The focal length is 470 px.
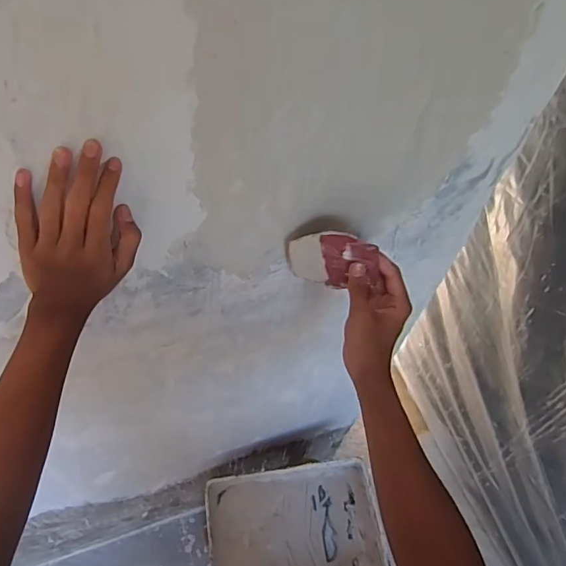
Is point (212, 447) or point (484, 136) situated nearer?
point (484, 136)

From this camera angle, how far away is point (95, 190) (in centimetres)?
35.4

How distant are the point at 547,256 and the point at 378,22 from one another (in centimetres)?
52.4

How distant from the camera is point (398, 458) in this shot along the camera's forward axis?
50.4 cm

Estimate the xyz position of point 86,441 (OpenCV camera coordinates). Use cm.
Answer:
(-32.3, 25.9, 72.1)

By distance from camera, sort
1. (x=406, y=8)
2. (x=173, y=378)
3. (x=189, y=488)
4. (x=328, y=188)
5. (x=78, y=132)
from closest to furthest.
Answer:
(x=78, y=132) < (x=406, y=8) < (x=328, y=188) < (x=173, y=378) < (x=189, y=488)

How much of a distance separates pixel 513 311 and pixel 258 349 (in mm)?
491

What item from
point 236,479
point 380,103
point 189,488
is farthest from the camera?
point 189,488

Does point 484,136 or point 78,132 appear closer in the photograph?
point 78,132

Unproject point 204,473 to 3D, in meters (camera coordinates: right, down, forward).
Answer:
(-0.195, 0.467, 1.110)

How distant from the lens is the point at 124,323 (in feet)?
1.756

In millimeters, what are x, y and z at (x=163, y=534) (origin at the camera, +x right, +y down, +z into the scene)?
(-355, 743, 1314)

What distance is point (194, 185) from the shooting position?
0.420 metres

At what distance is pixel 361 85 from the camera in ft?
1.339

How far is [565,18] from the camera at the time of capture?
43.5 cm

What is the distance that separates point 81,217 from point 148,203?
75 millimetres

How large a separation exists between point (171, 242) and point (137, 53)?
0.188 meters

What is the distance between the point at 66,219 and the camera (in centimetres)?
35.4

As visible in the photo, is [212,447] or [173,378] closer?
[173,378]

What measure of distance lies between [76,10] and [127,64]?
0.045 metres

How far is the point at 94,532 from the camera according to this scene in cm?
115.9

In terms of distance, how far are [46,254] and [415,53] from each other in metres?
0.346

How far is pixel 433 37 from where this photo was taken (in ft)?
1.324
